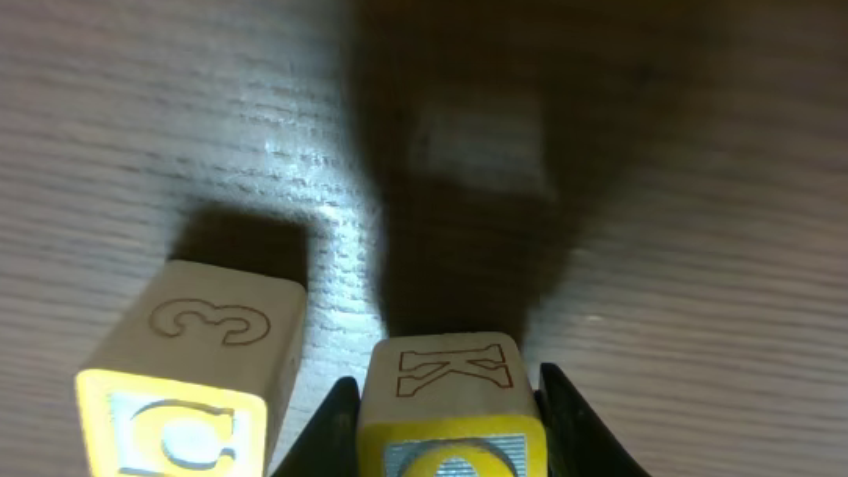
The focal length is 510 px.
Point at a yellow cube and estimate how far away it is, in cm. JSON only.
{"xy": [451, 441], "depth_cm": 7.9}
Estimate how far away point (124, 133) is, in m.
0.090
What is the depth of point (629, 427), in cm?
12.7
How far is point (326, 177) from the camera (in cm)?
9.3
